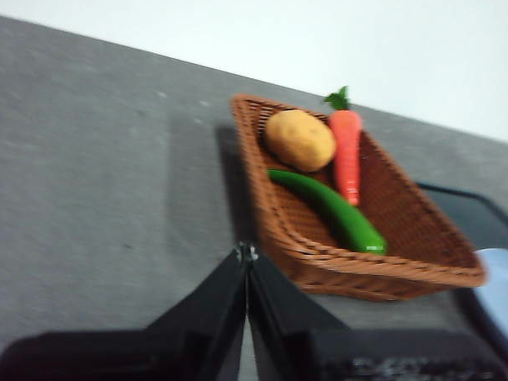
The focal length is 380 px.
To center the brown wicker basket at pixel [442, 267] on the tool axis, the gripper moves 0.147 meters to the right and 0.091 meters down.
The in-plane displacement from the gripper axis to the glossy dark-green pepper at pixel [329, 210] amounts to 0.080 meters to the right and 0.085 meters down.
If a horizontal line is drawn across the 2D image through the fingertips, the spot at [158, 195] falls above it.
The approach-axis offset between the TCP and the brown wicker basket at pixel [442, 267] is 0.132 meters.
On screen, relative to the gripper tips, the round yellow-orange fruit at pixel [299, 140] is higher.
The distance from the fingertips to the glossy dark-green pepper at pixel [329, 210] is 0.250 meters.
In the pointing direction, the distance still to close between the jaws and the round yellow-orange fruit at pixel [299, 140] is 0.306 meters.
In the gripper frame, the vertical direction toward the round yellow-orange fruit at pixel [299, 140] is down.
